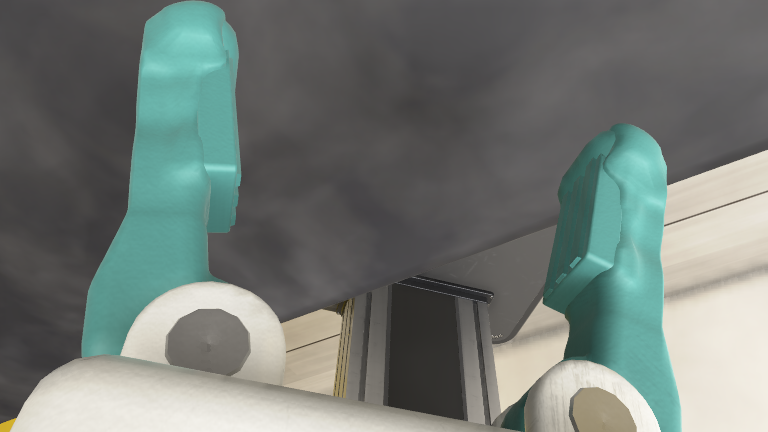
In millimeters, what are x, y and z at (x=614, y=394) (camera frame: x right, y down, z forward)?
(31, 24, 76)

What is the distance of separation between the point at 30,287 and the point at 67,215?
4.7cm

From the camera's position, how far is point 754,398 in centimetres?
105.3

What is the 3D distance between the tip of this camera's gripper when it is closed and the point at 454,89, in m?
0.042

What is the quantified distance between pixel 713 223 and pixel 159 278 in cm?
127.1

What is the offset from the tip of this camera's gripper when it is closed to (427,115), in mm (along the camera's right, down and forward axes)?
(6, -6, 44)

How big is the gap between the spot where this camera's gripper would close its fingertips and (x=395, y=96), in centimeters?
4.2

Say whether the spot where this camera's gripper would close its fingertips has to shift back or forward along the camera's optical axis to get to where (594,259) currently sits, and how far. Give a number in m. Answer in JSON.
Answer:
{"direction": "back", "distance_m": 0.027}

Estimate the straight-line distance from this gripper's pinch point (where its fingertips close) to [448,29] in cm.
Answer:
3.8

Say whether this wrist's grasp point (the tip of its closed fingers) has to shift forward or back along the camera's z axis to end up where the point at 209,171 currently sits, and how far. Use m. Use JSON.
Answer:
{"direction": "back", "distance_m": 0.036}

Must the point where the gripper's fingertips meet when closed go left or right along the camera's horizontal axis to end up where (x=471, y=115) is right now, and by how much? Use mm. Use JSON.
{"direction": "right", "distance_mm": 19}

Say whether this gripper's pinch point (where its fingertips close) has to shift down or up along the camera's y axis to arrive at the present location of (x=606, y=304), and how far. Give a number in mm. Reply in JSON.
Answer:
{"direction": "down", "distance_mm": 37}

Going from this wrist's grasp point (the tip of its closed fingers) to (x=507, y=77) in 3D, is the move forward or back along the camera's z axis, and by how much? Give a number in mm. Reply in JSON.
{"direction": "forward", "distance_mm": 35}

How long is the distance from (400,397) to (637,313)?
697mm

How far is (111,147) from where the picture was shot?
17.6cm

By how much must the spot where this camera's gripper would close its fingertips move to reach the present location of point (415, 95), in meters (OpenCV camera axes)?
(0.003, -0.011, 0.040)

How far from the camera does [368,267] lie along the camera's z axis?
205 mm

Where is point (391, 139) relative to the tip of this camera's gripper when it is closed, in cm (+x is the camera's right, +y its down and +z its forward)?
(-0.4, 0.0, 4.9)

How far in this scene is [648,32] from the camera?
0.146m

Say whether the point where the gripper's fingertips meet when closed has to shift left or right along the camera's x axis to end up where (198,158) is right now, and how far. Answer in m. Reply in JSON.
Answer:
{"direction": "left", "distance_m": 0.034}
